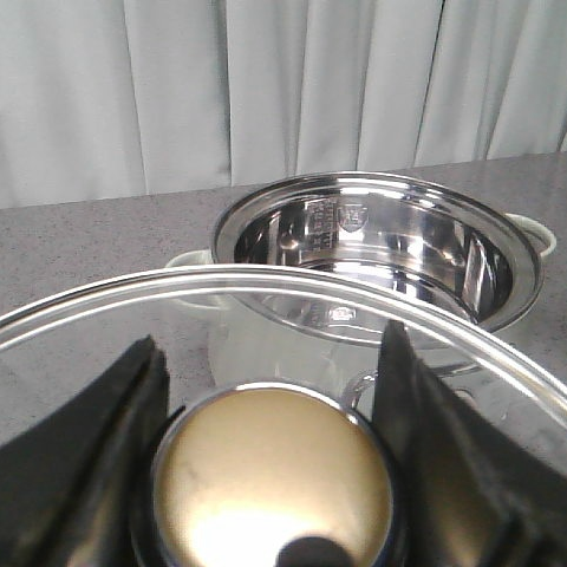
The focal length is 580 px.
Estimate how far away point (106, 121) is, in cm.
71.1
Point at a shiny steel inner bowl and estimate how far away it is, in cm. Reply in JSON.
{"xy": [406, 235], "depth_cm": 51.8}
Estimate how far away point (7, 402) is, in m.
0.463
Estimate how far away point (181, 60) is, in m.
0.695
